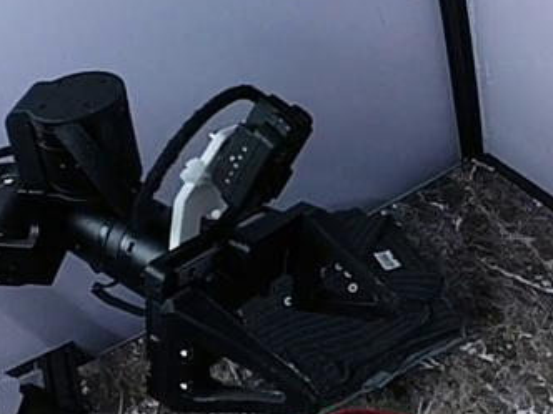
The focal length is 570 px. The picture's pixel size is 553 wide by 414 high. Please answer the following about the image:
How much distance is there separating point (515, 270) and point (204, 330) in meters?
0.566

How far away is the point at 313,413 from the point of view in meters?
0.244

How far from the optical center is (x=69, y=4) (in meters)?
0.588

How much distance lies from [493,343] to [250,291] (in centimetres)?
41.8

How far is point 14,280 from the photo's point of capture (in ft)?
1.141

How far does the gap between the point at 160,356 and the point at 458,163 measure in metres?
0.804

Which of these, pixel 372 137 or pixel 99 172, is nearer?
pixel 99 172

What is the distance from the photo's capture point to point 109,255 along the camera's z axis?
324 millimetres

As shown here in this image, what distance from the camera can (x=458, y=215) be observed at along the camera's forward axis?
80.4 cm

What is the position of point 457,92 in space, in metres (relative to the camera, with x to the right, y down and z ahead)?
(0.289, -0.182, 0.868)

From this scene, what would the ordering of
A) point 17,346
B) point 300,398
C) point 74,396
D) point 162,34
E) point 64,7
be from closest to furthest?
point 300,398 < point 64,7 < point 162,34 < point 74,396 < point 17,346

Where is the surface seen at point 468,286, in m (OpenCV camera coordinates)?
(0.245, 0.106, 0.700)

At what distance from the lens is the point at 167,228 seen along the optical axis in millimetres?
311

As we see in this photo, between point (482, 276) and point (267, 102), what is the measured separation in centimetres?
54.0

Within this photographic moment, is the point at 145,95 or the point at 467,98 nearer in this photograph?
the point at 145,95

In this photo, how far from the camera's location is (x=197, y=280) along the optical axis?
295 mm

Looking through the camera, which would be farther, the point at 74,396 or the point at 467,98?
the point at 467,98

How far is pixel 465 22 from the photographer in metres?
0.782

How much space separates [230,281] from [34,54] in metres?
0.441

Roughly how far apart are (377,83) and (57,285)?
21.50 inches

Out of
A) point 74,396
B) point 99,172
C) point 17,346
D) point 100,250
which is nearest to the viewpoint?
point 99,172

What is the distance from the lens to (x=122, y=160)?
31.0 centimetres

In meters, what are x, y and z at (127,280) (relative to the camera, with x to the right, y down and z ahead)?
(-0.086, 0.043, 0.322)
